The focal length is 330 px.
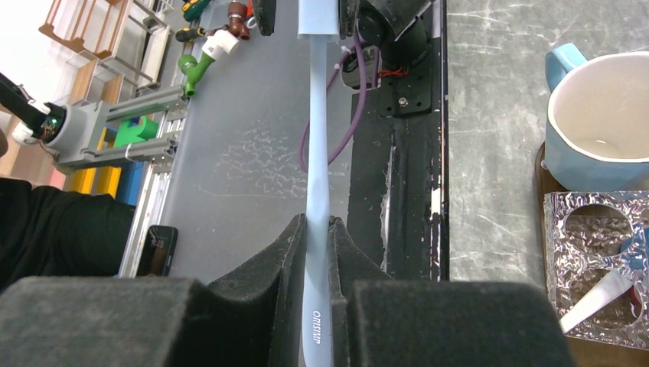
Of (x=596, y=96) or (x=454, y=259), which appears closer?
(x=596, y=96)

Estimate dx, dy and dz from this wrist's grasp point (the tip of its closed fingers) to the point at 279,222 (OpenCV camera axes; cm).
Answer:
(-6.8, 4.1, 33.4)

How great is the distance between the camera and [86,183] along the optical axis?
1813mm

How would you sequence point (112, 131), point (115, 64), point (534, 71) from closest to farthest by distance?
point (534, 71) → point (112, 131) → point (115, 64)

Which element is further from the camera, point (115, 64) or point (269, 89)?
point (115, 64)

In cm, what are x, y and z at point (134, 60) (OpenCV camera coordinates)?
(-142.5, -88.1, 239.0)

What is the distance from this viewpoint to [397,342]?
3.0cm

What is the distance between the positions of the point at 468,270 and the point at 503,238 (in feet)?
0.163

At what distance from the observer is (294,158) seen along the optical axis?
1.670ft

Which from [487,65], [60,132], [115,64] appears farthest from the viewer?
[115,64]

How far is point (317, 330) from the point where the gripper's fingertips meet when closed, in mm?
49

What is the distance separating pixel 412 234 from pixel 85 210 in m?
0.844

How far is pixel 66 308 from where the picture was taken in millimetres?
32

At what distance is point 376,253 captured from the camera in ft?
1.314

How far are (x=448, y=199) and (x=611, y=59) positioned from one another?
0.200 m

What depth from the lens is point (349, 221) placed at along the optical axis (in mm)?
432

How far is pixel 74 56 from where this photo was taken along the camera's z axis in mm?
2093

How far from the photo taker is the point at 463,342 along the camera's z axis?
0.098 ft

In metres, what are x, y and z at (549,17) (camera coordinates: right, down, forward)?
(0.266, -0.199, 0.398)

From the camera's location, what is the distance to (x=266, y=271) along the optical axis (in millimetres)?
84

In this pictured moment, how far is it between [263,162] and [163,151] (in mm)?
246

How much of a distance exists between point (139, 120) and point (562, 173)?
817 mm

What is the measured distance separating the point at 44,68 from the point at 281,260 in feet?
8.530

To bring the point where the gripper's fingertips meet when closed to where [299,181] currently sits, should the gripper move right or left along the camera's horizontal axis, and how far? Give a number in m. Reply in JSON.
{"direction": "left", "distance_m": 0.040}

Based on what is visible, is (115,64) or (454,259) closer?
(454,259)

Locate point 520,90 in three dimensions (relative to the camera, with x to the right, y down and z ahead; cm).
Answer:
(22.3, -10.7, 38.7)

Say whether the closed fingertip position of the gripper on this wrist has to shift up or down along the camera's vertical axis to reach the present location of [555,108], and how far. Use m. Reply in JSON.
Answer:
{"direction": "up", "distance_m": 0.072}
